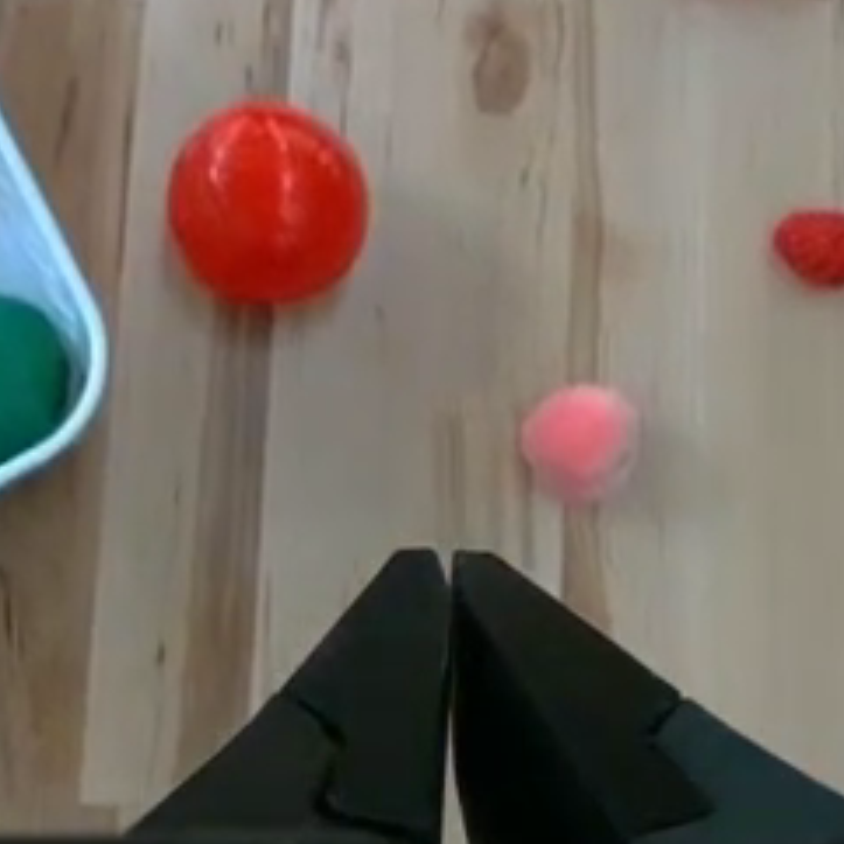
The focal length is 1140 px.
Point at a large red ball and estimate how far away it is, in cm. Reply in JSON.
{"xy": [264, 187], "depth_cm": 29.5}
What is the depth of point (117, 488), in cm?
31.7
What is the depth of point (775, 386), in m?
0.350
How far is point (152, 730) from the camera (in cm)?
31.0
